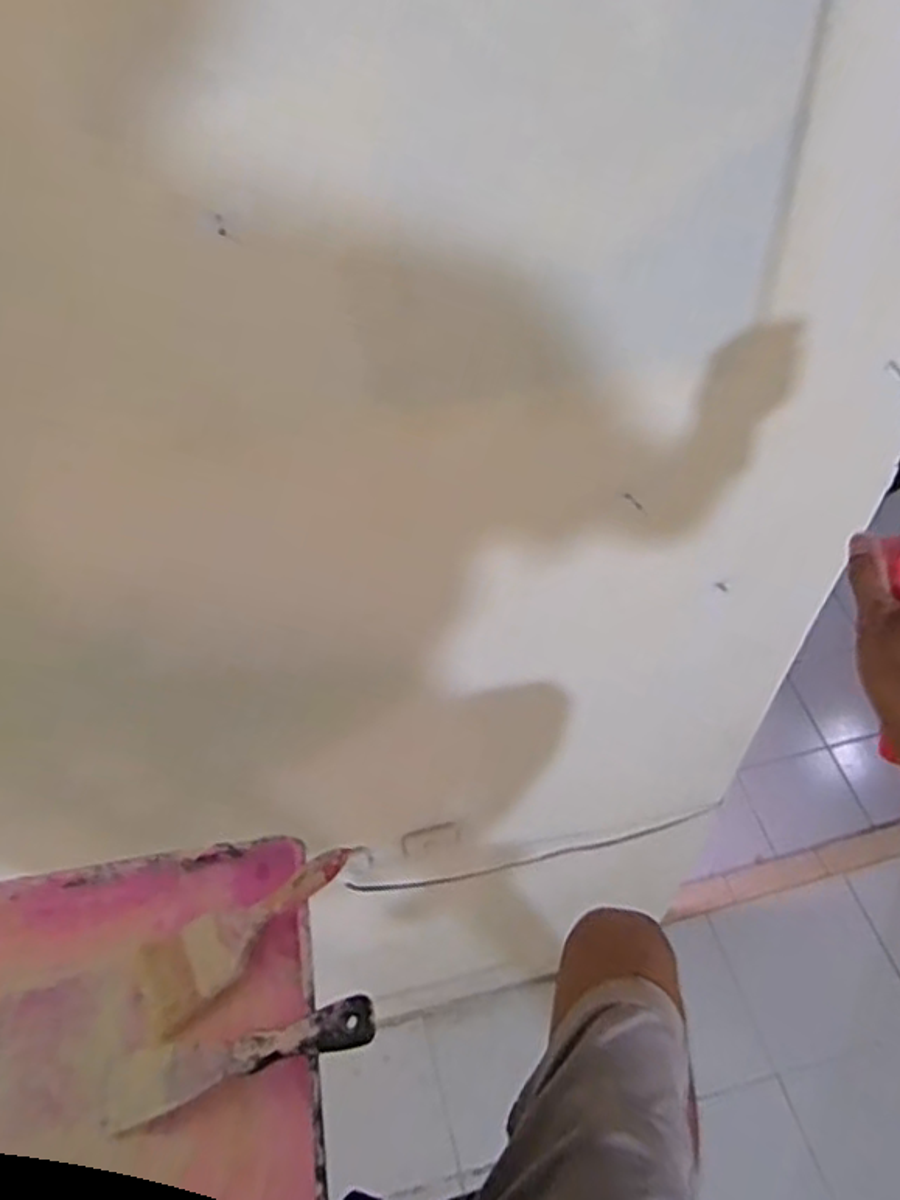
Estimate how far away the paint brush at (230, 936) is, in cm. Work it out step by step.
Edges: (147, 1022), (351, 849)
Real size across the line of sight ~ 19.4 cm
Size in the image = sqrt((351 - 147)**2 + (1022 - 849)**2) = 267 px
Focal length ~ 870 px
Depth = focal length * real size / size in the image = 870 * 19.4 / 267 = 63.2 cm
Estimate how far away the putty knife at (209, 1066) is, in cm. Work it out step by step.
Edges: (107, 1102), (373, 1003)
Real size across the line of sight ~ 19.0 cm
Size in the image = sqrt((373 - 107)**2 + (1102 - 1003)**2) = 284 px
Depth = focal length * real size / size in the image = 870 * 19.0 / 284 = 58.2 cm
